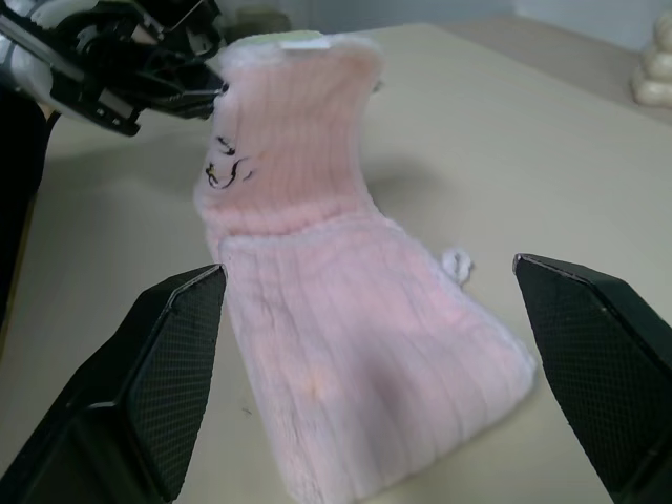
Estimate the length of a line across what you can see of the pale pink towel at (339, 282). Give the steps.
True size ~ 21.1 cm
Edges: (225, 53), (430, 463)
Size in the image = sqrt((430 - 225)**2 + (463 - 53)**2) = 458 px
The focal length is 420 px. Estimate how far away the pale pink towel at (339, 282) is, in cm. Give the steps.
Distance = focal length * true size / size in the image = 420 * 21.1 / 458 = 19.3 cm
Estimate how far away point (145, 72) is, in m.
0.200
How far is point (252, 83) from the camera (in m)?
0.210
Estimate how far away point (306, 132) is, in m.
0.248
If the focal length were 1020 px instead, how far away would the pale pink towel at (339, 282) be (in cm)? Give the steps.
Distance = focal length * true size / size in the image = 1020 * 21.1 / 458 = 47.0 cm
